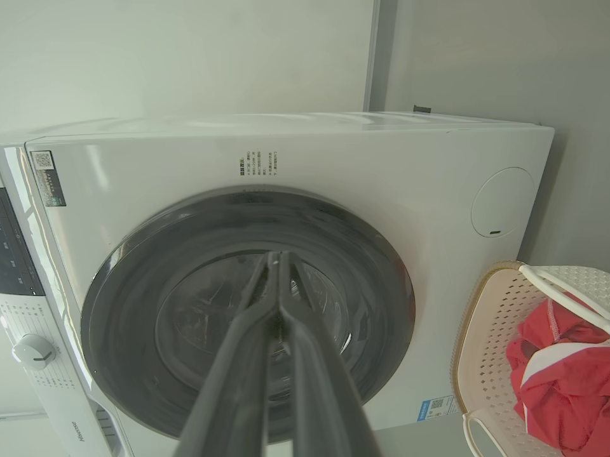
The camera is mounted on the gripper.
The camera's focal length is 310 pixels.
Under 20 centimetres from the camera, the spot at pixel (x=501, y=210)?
No.
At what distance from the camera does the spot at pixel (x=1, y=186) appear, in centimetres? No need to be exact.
I'd say 42 centimetres.
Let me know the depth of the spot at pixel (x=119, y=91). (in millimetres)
About 945 millimetres.
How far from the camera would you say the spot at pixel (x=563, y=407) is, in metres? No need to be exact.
Depth: 0.39 metres.
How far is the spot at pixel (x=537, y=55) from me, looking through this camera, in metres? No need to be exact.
Somewhere near 0.54 metres.
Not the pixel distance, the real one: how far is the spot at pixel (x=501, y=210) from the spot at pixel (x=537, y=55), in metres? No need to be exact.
0.27 metres or so.
